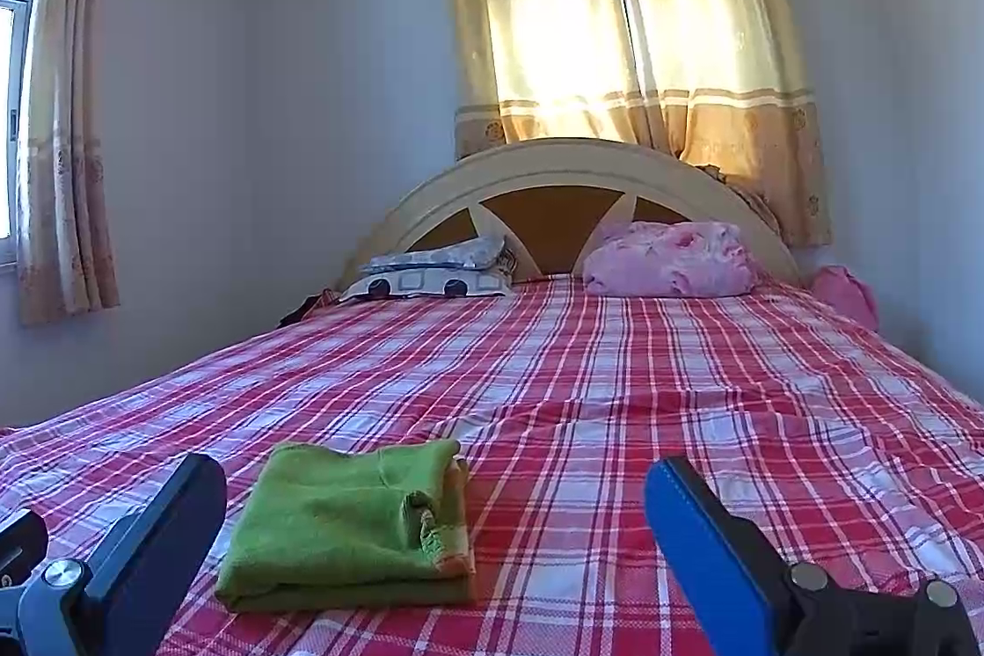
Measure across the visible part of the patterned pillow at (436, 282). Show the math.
Physical size ≈ 56.4 cm
Opposite edges: (350, 286), (509, 280)
Size in pixels = √((509 − 350)² + (286 − 280)²) = 159 px
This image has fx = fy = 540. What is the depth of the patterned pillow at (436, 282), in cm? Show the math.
Distance from the camera = focal length × physical size ÷ size in pixels = 540 × 56.4 ÷ 159 = 191.5 cm
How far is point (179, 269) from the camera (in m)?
2.078
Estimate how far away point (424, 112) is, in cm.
220.3
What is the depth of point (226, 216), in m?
2.350
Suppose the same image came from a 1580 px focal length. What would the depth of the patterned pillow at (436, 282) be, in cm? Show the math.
Distance from the camera = focal length × physical size ÷ size in pixels = 1580 × 56.4 ÷ 159 = 560.5 cm
